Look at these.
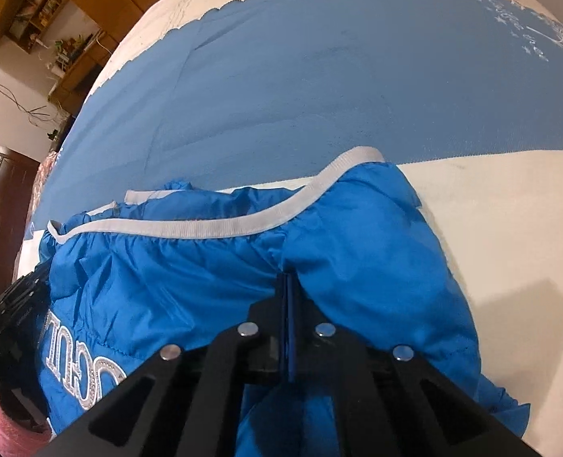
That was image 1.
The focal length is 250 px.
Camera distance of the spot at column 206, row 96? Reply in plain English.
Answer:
Its depth is about 184mm.
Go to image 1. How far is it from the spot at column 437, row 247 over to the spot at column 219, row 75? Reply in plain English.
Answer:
About 214mm apart.
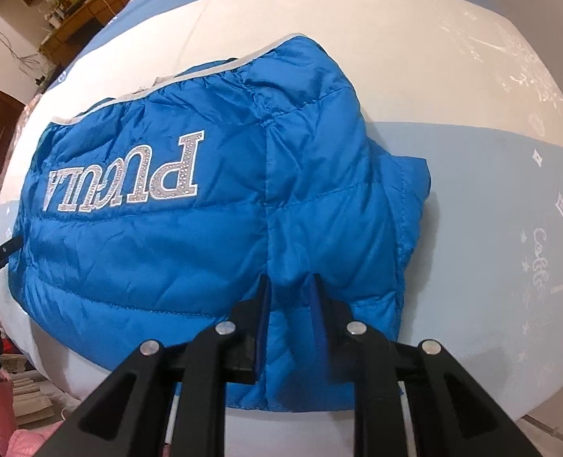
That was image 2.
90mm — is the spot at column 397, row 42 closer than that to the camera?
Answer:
no
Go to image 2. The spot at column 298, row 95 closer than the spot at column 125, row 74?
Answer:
yes
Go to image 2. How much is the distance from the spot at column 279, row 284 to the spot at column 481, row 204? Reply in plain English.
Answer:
That's roughly 185mm.
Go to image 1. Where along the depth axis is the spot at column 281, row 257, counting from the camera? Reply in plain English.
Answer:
I'd estimate 114mm.
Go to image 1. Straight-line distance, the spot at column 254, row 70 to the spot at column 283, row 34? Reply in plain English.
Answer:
About 54mm, straight-line.
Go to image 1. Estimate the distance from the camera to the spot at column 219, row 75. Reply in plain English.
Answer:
Estimated at 187mm.
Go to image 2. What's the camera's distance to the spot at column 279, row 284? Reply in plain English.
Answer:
Maybe 142mm.
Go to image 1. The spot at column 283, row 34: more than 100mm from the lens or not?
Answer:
yes
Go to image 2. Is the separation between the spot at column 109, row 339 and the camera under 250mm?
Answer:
yes
